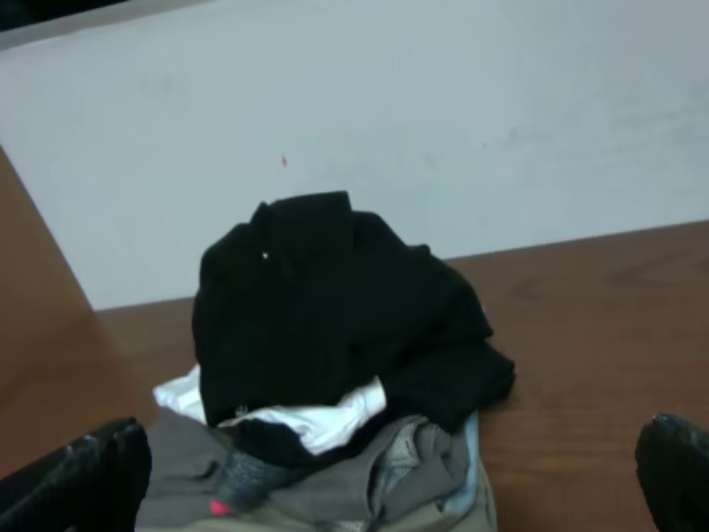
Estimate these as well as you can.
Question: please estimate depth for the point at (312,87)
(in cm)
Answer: 60.3cm

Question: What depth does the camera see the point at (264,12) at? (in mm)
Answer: 575mm

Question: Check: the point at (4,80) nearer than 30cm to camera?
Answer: No

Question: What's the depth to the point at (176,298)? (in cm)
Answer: 76.8cm

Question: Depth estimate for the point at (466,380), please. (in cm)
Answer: 36.7cm

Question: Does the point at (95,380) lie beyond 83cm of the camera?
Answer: No

